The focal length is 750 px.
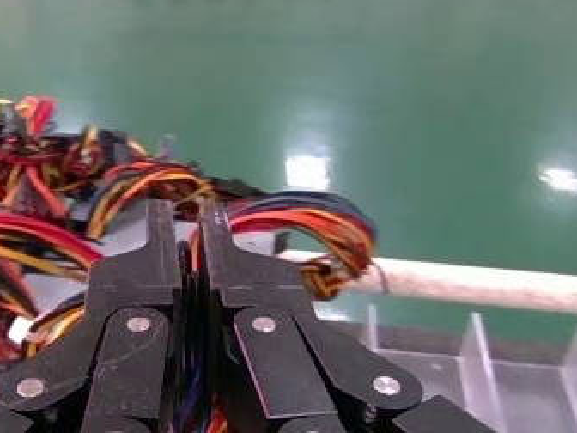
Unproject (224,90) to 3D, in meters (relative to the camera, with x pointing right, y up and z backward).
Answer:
(-0.221, 0.420, -2.506)

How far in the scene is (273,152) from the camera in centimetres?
224.4

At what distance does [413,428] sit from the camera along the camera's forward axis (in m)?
0.095

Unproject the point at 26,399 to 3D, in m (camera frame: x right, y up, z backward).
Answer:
(-0.034, -0.024, -0.092)

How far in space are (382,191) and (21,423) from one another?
2.068 meters

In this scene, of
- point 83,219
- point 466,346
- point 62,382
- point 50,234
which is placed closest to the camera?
point 62,382

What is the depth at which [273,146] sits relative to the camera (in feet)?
7.436

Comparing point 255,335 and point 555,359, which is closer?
point 255,335

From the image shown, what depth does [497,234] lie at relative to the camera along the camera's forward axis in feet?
6.673

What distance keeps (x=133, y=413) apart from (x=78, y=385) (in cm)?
1.0

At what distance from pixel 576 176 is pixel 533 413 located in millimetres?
1845

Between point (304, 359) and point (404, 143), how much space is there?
2265mm

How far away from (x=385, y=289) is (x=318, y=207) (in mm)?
127

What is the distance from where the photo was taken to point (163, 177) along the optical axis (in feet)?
1.568

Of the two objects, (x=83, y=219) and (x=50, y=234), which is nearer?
(x=50, y=234)

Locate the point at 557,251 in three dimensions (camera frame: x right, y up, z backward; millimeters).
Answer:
(641, -87, -1999)

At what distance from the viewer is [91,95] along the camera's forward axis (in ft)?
7.913

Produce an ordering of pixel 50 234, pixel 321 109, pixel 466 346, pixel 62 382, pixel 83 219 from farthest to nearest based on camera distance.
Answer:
pixel 321 109 → pixel 466 346 → pixel 83 219 → pixel 50 234 → pixel 62 382

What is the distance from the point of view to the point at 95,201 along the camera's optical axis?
1.475ft

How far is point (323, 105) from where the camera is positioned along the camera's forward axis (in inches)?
97.85

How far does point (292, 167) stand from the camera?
86.18 inches

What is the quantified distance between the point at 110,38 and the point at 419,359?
244.2 centimetres

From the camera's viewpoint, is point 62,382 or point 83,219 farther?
point 83,219
